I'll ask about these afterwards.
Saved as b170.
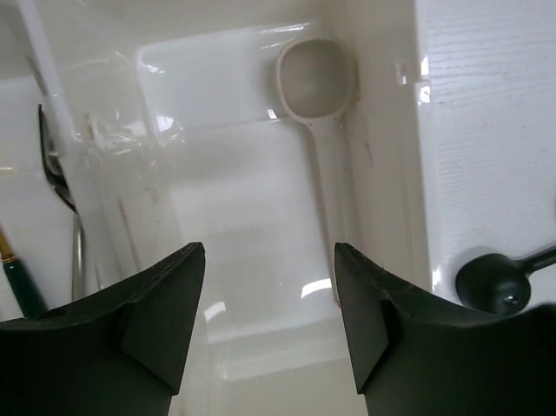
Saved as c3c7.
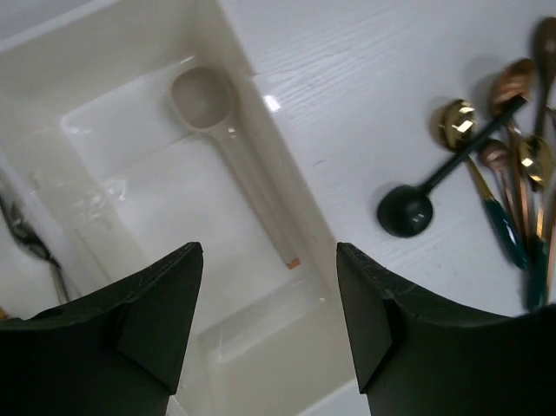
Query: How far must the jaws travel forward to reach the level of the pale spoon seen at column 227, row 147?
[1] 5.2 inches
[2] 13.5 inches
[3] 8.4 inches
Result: 1
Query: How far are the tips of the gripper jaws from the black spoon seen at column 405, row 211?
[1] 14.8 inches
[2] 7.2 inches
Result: 2
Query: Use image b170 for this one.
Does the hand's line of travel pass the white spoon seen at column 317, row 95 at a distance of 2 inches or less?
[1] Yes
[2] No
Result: 1
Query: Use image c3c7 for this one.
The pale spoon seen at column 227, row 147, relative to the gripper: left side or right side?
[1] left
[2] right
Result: 1
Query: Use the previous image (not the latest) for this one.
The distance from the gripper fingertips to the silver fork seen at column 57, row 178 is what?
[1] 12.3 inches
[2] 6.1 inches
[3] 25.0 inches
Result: 2
